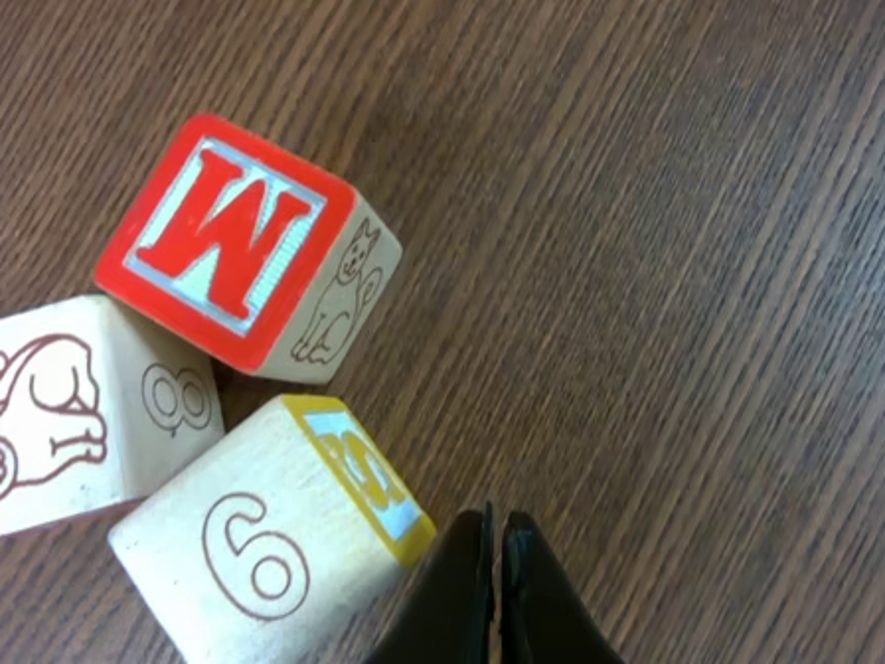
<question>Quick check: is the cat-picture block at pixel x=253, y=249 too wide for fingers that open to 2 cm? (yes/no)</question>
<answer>yes</answer>
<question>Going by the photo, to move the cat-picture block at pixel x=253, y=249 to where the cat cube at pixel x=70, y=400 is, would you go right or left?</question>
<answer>left</answer>
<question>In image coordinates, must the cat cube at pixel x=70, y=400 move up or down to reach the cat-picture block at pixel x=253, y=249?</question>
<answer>up</answer>
